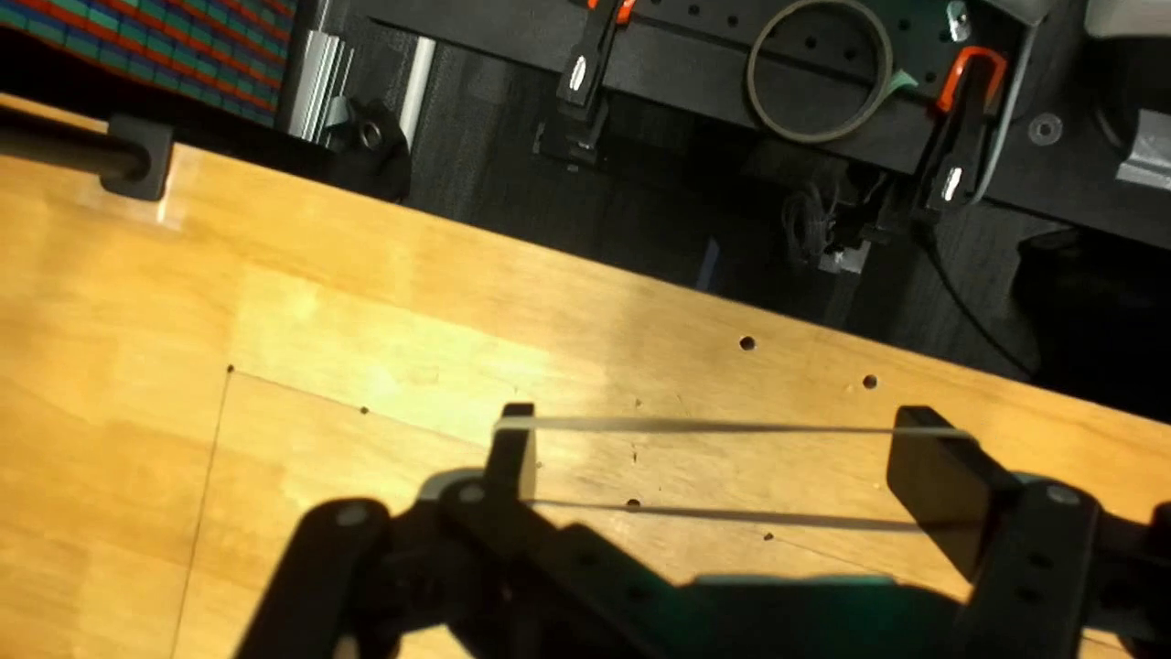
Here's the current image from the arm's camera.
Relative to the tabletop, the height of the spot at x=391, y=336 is 0.0 inches.
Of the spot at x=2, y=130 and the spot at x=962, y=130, the spot at x=962, y=130 is lower.
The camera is 17.7 inches above the tabletop.
